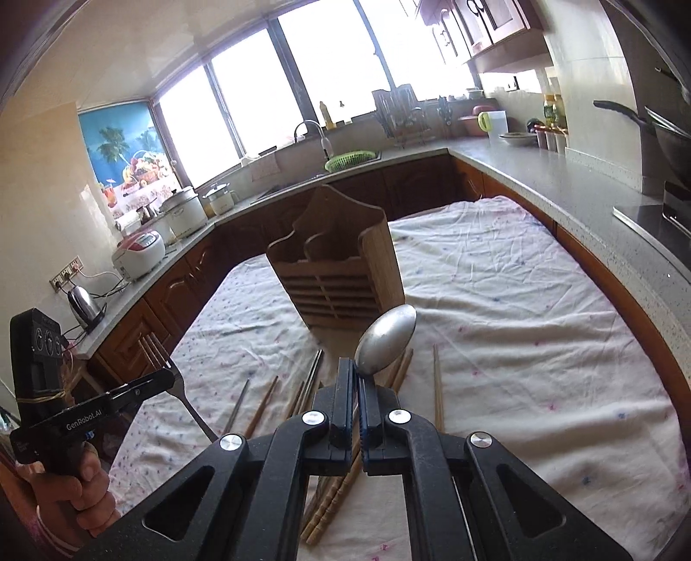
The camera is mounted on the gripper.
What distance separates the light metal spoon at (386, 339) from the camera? 105mm
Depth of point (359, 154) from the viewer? 1214mm
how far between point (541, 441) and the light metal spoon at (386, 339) 177mm
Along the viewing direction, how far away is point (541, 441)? 148mm
